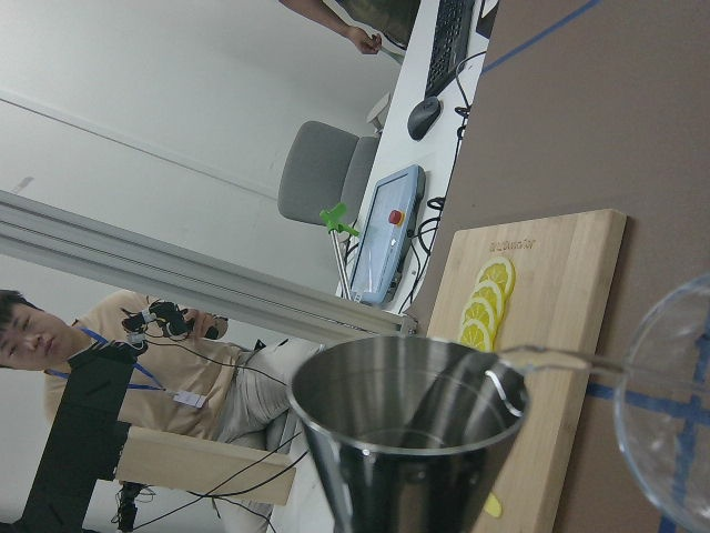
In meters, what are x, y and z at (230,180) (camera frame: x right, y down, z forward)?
(-0.618, -0.438, 2.542)

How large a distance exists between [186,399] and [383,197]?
941 millimetres

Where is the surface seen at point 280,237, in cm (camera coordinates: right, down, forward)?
(-38.4, -16.4, 262.4)

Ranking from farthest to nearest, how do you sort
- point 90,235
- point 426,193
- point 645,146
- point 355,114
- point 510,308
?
point 355,114, point 426,193, point 90,235, point 510,308, point 645,146

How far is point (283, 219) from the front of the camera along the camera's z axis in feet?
8.646

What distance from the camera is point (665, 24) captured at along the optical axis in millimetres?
438

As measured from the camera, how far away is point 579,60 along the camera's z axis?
20.97 inches

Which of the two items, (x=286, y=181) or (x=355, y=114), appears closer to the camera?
(x=286, y=181)

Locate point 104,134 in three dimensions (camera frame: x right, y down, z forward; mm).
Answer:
(-1145, -614, 2352)

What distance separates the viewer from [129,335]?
1182 mm

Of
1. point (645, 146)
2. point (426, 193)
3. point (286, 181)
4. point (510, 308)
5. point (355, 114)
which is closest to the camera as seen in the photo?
point (645, 146)

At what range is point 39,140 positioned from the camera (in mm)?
2262

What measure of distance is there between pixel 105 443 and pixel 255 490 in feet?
1.153

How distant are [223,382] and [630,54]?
1.459 metres

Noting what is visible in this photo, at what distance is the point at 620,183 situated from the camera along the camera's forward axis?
1.409 ft

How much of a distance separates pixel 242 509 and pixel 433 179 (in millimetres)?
1030

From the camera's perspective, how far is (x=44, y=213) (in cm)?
53.2

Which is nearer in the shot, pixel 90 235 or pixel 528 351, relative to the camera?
pixel 528 351

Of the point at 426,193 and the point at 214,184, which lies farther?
the point at 214,184

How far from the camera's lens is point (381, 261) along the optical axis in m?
1.084

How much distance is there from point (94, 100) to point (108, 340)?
1244 millimetres

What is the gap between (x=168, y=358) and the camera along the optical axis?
167.1 cm

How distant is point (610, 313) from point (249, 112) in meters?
2.468
